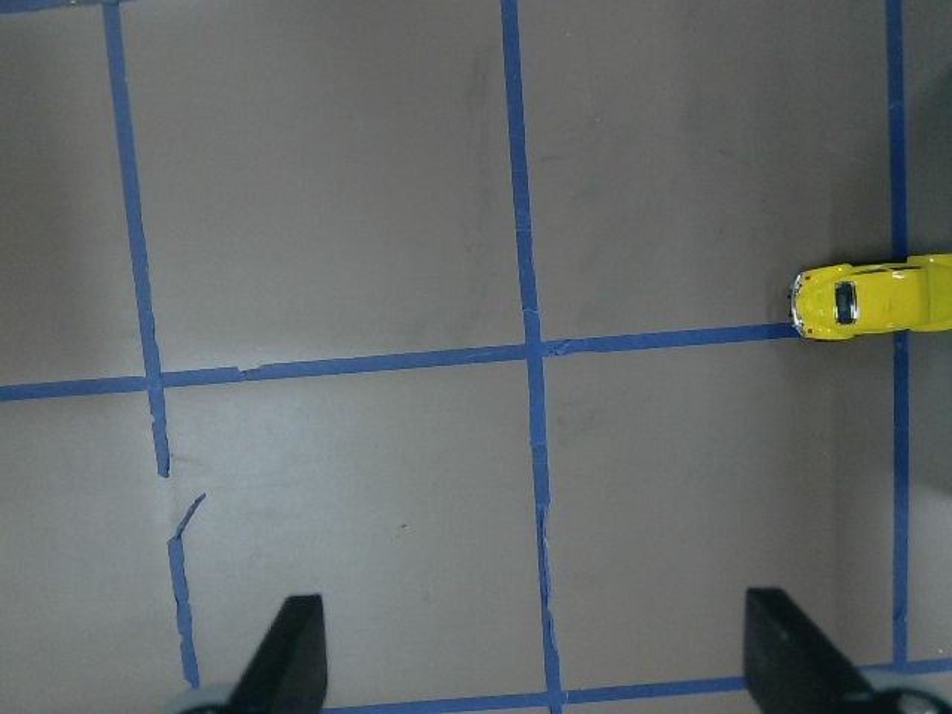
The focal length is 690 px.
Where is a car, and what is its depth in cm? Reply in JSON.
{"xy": [844, 301], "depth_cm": 41.9}
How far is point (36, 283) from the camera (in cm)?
44.2
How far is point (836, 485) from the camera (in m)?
0.459
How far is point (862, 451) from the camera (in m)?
0.456
